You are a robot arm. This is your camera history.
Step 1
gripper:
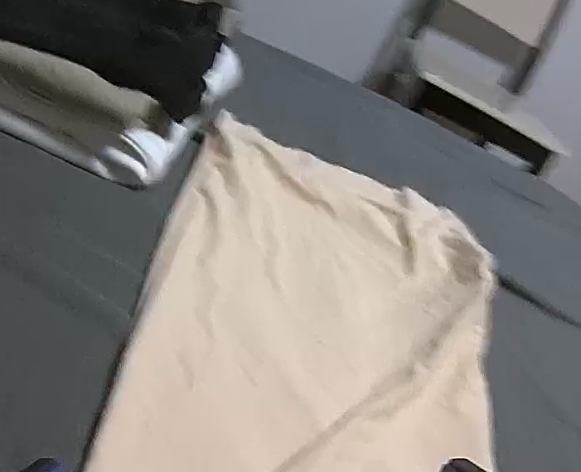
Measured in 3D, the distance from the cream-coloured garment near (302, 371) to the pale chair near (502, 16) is 162.5 cm.
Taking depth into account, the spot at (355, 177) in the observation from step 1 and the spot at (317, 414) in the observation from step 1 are 24.1 cm apart.
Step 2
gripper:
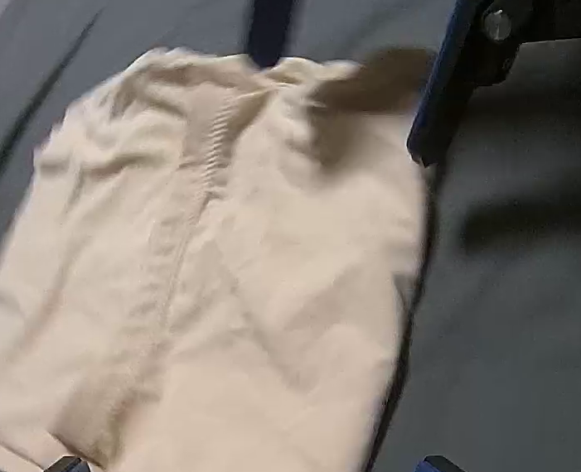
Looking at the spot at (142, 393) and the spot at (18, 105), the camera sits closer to the spot at (142, 393).
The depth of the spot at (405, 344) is 18.8 cm.
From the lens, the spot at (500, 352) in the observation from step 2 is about 16.6 cm away.
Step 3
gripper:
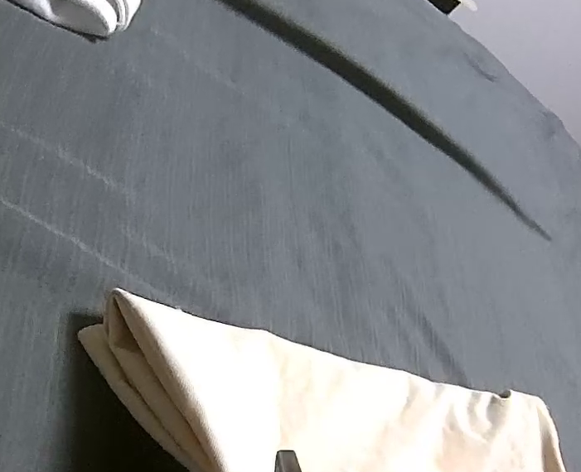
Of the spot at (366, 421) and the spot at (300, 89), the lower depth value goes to the spot at (366, 421).
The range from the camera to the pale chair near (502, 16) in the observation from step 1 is 162.3 cm.
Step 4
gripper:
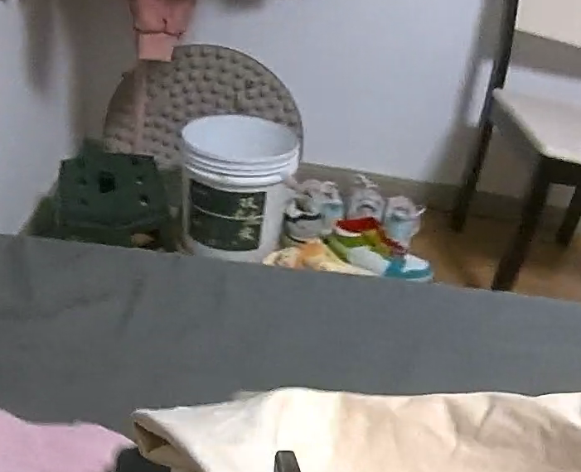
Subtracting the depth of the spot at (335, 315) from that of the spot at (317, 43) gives 102.6 cm.
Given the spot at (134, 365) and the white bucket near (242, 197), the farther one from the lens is the white bucket near (242, 197).
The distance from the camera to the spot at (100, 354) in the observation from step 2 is 26.2 cm.
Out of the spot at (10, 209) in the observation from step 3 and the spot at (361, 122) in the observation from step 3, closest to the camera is the spot at (10, 209) in the observation from step 3.
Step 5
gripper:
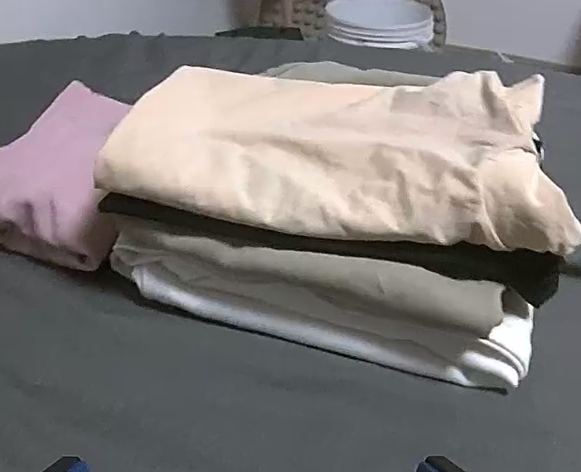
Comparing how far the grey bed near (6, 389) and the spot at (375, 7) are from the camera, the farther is the spot at (375, 7).
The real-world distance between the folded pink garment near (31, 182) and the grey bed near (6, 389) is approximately 13.2 cm.
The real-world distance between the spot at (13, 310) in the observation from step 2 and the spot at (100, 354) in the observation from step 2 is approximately 9.3 cm.
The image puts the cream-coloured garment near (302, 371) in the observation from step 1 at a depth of 28.2 cm.
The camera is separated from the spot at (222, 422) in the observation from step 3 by 11.7 cm.
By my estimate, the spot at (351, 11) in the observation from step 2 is 30.5 cm from the camera.
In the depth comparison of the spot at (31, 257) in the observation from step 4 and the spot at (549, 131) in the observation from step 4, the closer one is the spot at (31, 257) in the observation from step 4.
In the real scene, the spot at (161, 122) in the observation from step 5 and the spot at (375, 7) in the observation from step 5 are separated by 119.7 cm, point to point.
